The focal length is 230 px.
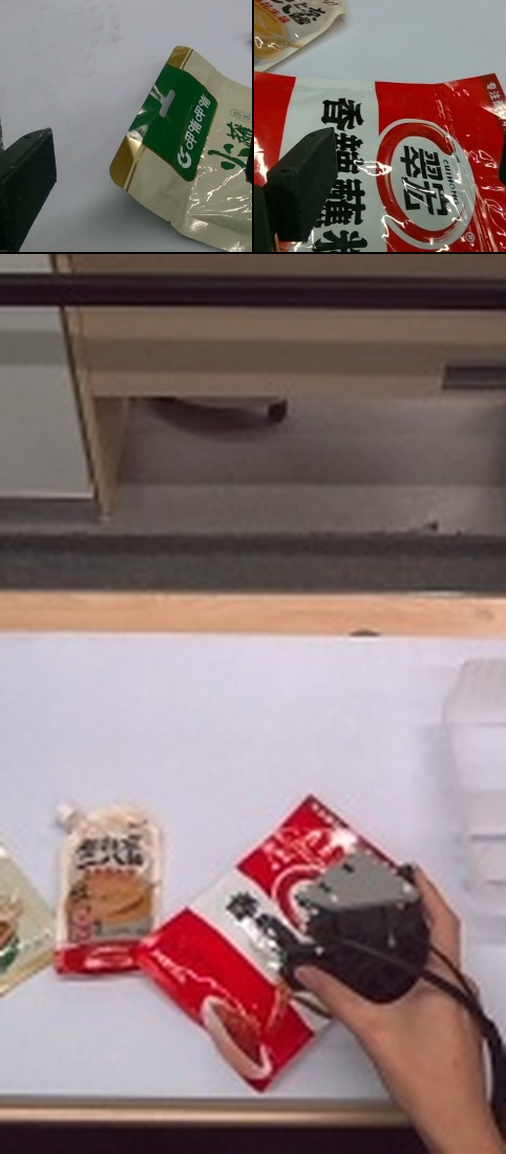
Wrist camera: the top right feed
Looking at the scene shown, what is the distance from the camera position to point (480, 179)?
0.14 metres

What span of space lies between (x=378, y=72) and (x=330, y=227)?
12.4 cm

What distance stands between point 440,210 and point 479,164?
43mm

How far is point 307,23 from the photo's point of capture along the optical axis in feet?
0.66

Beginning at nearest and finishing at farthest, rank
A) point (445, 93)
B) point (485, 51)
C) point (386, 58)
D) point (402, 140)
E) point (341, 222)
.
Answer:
point (341, 222) → point (402, 140) → point (445, 93) → point (386, 58) → point (485, 51)

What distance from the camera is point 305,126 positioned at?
0.465ft

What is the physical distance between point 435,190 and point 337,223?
0.06 m

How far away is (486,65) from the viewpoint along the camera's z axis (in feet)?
0.71

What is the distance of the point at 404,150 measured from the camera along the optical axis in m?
0.15

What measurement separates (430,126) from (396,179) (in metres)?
0.05

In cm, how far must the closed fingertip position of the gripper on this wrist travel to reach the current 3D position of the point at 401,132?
4.6

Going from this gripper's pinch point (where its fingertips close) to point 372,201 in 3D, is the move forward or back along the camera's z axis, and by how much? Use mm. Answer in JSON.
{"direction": "forward", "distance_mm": 19}

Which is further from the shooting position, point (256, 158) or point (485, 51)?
point (485, 51)

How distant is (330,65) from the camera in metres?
0.19

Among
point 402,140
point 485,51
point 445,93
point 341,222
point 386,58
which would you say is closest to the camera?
point 341,222

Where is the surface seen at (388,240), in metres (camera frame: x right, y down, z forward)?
(0.004, 0.061, 0.120)

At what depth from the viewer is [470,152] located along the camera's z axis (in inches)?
6.03

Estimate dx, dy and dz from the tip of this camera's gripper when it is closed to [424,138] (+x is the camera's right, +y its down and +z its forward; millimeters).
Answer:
(13, 2, 46)

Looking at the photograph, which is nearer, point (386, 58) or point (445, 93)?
point (445, 93)

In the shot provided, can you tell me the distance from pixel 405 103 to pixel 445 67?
6.5 centimetres

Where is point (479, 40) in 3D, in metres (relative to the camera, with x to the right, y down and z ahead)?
(0.108, -0.093, 0.238)

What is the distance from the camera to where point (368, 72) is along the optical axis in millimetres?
190

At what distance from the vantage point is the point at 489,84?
0.18m

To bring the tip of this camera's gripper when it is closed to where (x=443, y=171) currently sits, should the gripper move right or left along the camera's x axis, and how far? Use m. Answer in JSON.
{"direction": "right", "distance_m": 0.023}

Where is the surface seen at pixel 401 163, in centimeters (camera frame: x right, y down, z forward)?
(1.4, 2.4, 14.5)

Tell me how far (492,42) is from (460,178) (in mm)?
174

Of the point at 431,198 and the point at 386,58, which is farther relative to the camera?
the point at 386,58
